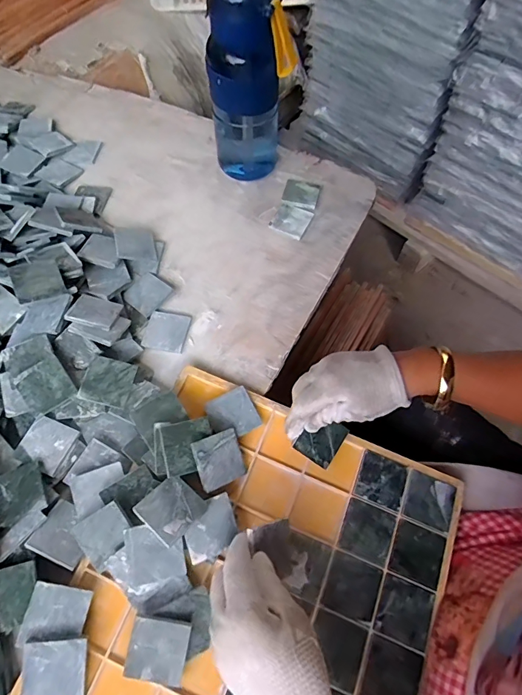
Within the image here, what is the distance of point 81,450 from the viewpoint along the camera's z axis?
429mm

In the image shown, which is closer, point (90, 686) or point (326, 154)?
point (90, 686)

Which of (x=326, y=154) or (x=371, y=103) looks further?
(x=326, y=154)

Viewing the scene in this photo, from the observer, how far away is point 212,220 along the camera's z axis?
22.38 inches

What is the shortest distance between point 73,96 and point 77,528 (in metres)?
0.691

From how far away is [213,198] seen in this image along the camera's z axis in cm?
58.5

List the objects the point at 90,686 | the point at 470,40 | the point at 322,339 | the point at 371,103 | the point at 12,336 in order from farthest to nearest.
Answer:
the point at 371,103, the point at 470,40, the point at 322,339, the point at 12,336, the point at 90,686

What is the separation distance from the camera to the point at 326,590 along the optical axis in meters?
0.390

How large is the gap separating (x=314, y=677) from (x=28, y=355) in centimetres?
39.0

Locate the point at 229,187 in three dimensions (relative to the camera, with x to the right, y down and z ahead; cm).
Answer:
(-4.5, -22.8, 59.7)

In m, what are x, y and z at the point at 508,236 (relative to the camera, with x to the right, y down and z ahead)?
(0.545, -0.245, 0.922)

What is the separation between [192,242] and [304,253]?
0.148 metres

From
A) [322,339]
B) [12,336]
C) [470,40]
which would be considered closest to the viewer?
[12,336]

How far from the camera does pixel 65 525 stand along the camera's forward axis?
0.396 m

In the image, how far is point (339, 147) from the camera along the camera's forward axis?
3.443 ft

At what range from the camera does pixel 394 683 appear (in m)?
0.365

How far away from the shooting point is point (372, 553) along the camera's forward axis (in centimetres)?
40.3

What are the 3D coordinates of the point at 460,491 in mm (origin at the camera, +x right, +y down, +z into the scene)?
(206, 149, 434)

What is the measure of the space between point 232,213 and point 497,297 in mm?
758

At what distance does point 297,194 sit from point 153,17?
627 millimetres

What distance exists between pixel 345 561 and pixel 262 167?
519 millimetres

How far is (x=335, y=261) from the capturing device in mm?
538

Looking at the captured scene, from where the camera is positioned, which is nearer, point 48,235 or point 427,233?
point 48,235
